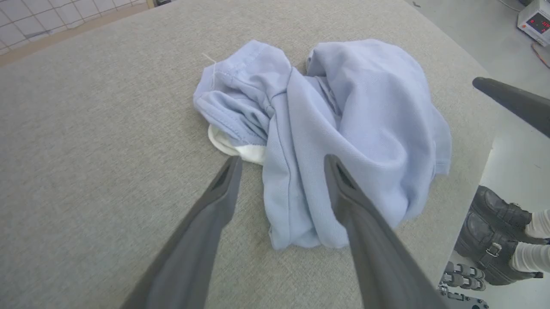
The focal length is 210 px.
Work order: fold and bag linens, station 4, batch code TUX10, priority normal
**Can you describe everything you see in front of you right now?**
I'm looking down at a beige-grey surface with a crumpled light blue cloth on it, and a bit of something white shows at its left edge. Two dark gripper fingers reach in from the bottom of the view. Off the right side, I can see the floor and a dark boot or shoe near some striped, pale fabric.

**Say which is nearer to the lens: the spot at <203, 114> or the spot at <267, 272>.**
spot at <267, 272>

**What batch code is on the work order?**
TUX10

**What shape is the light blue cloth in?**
An irregular, crumpled heap

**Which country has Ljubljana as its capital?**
Ljubljana is the capital of Slovenia.

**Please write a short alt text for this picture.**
A robot gripper's dark fingers hover over a rumpled pale blue cloth on a beige-grey tabletop.

